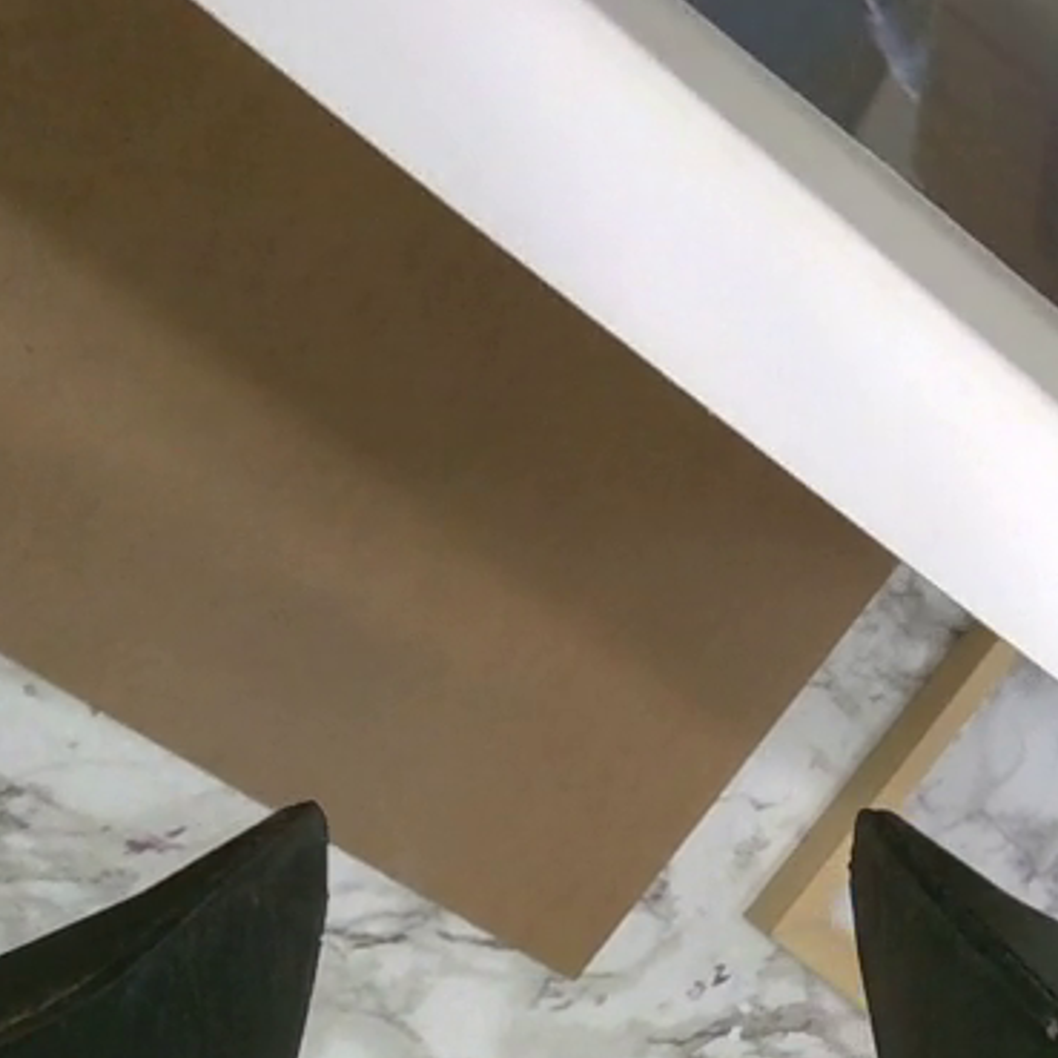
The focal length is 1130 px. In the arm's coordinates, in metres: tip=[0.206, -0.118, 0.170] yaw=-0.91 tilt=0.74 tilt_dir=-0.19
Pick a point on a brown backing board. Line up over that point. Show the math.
Brown backing board: at (96, 348)
Spot straight below the gripper: (237, 551)
Gap right in the image: about -0.023 m
Gap up in the image: about 0.048 m
Image right, in the arm's axes = (cos(yaw), sin(yaw)) = (cos(-0.91), sin(-0.91)) = (0.614, -0.790)
Image up, in the arm's axes = (-sin(yaw), cos(yaw)) = (0.790, 0.614)
Move = gap right * image right + gap up * image up = -0.023 * (0.614, -0.790) + 0.048 * (0.790, 0.614) = (0.024, 0.048) m
New position = tip + move = (0.206, -0.118) + (0.024, 0.048) = (0.230, -0.070) m
Distance to move = sqrt(0.024^2 + 0.048^2) = 0.054 m
Lined up before the move (within 0.02 m)? 0.054 >= 0.02, so no
